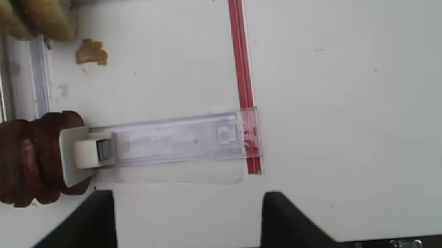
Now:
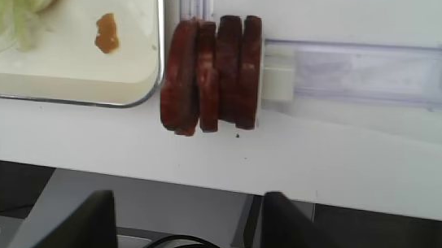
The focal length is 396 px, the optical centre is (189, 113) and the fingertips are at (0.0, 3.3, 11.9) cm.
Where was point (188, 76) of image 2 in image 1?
[12, 158]
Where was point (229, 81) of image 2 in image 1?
[46, 157]
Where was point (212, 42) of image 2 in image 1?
[31, 131]
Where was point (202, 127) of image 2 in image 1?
[38, 199]
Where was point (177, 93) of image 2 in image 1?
out of view
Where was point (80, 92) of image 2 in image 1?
out of view
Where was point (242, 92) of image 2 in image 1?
[55, 163]
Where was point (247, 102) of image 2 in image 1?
[59, 170]
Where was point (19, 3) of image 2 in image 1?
out of view
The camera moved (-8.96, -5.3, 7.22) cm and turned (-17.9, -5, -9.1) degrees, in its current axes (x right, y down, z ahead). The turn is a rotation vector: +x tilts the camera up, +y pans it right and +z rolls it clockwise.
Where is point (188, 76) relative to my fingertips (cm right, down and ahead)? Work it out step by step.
Same point in image 1: (12, 158)
Lens distortion: small
Without the rotation = (12, 158) rotated by (17.9, 5, 9.1) degrees = (53, 8)
Parallax in x = 53 - 188 = -135 px
Pixels from centre = 53 - 189 = -136 px
Depth = (focal length * move right - pixels from centre * move ahead) / parallax = (396 * (-8.96) - (-136) * 7.22) / (-135) = (-3548.16 - (-981.92)) / (-135) = -2566.24 / (-135) = 19.0 cm
Right of the camera = (x - centre x) * depth / focal length = (188 - 189) * 19.0 / 396 = 0.0 cm
Down from the camera = (y - centre y) * depth / focal length = (76 - 113) * 19.0 / 396 = -1.8 cm
From the fingertips = (right, down, depth) - fingertips = (0.0, -1.8, 19.0) - (0.0, 3.3, 11.9) = (0.0, -5.1, 7.1) cm
Between the fingers? no
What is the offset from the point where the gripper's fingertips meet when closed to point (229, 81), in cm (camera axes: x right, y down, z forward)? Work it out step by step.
Same point in image 1: (46, 157)
Lens distortion: small
Without the rotation = (46, 157) rotated by (17.9, 5, 9.1) degrees = (86, 12)
Parallax in x = 86 - 229 = -143 px
Pixels from centre = 86 - 189 = -103 px
Depth = (focal length * move right - pixels from centre * move ahead) / parallax = (396 * (-8.96) - (-103) * 7.22) / (-143) = (-3548.16 - (-743.66)) / (-143) = -2804.5 / (-143) = 19.6 cm
Right of the camera = (x - centre x) * depth / focal length = (229 - 189) * 19.6 / 396 = 2.0 cm
Down from the camera = (y - centre y) * depth / focal length = (81 - 113) * 19.6 / 396 = -1.6 cm
From the fingertips = (right, down, depth) - fingertips = (2.0, -1.6, 19.6) - (0.0, 3.3, 11.9) = (2.0, -4.9, 7.7) cm
Between the fingers? no
